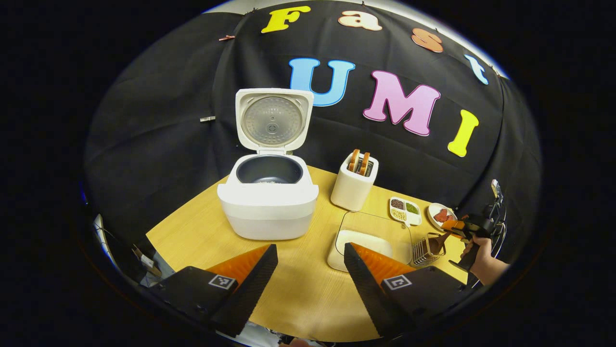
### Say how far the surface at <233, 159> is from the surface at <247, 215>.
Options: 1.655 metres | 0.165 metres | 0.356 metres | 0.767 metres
0.767 metres

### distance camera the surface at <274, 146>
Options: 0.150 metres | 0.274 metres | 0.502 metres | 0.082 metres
0.502 metres

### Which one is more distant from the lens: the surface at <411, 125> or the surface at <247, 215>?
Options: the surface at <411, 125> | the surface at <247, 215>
the surface at <411, 125>

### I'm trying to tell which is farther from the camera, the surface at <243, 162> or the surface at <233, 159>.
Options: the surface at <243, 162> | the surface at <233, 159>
the surface at <233, 159>

